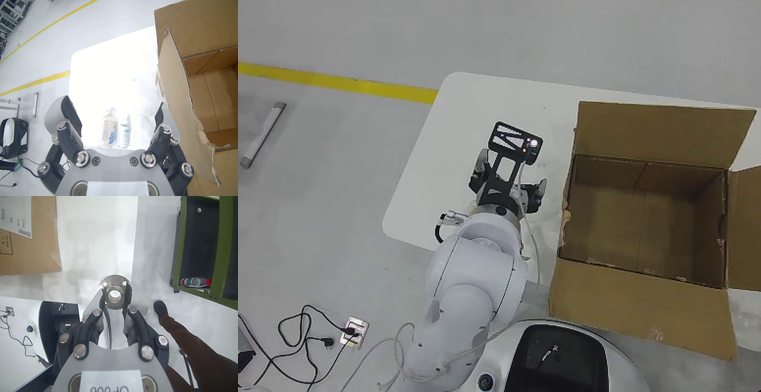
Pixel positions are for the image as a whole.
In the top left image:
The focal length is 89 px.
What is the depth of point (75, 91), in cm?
52.4
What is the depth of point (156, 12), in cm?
17.0
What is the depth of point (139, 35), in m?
0.41
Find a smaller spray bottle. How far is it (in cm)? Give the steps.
Pixel: (125, 133)
Edges: (123, 148), (126, 114)
Size in pixels = √((126 - 123)² + (148 - 114)²) = 34 px
Actual size ≈ 13.9 cm
Depth = focal length · actual size / size in pixels = 89 · 13.9 / 34 = 36.4 cm
